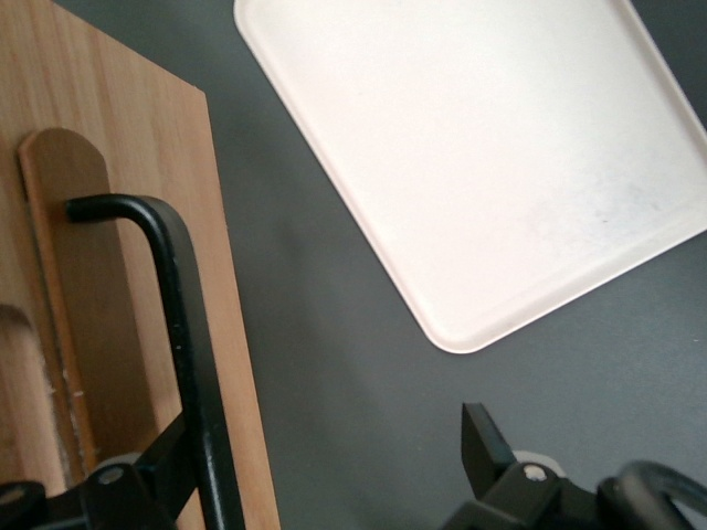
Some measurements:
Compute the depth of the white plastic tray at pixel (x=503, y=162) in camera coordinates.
361 mm
